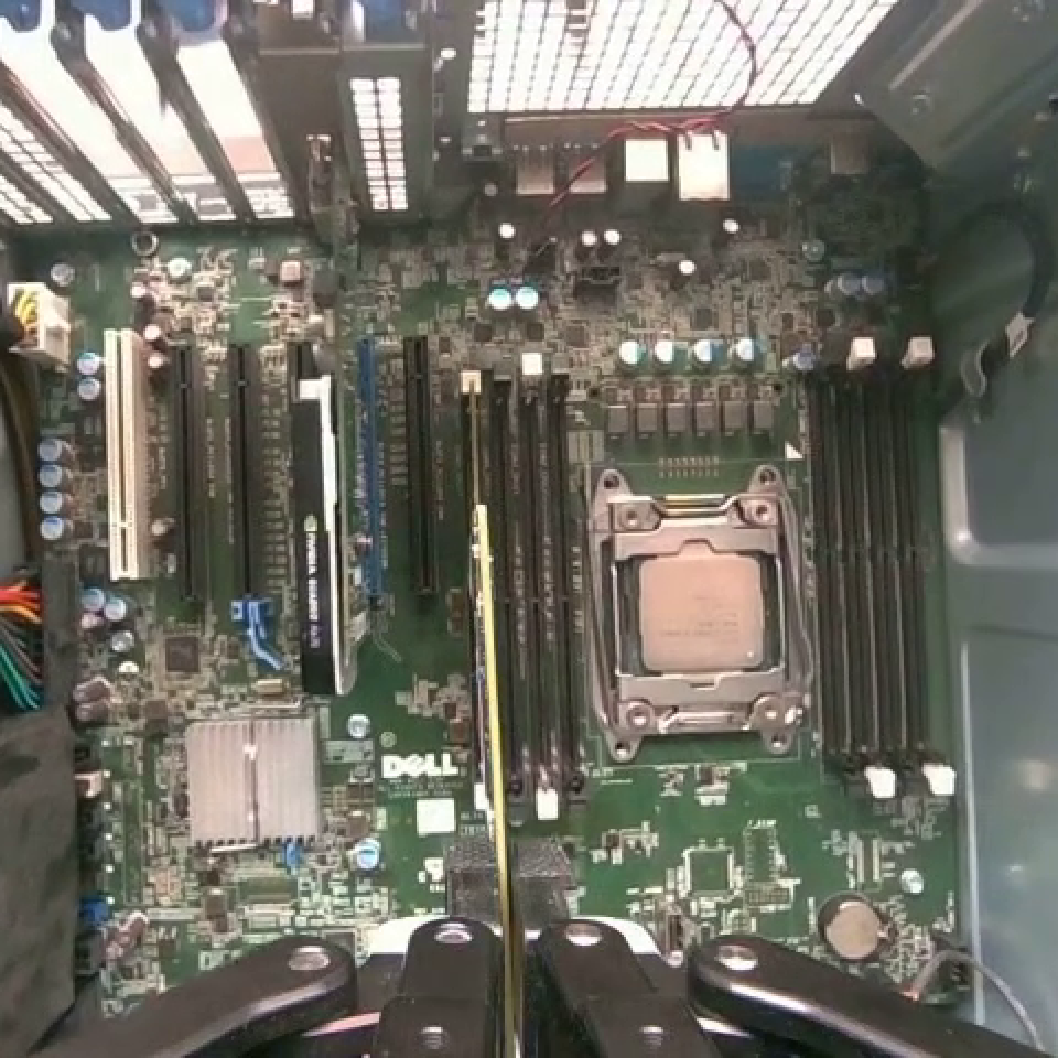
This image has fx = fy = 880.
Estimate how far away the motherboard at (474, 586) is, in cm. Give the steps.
Actual span ≈ 30.4 cm
Edges: (80, 607), (937, 563)
Span in the image = √((937 - 80)² + (607 - 563)²) = 858 px
Distance = focal length · actual span / span in the image = 880 · 30.4 / 858 = 31.2 cm
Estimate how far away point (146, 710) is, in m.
0.307
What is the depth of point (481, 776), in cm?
30.5
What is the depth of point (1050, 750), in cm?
26.4
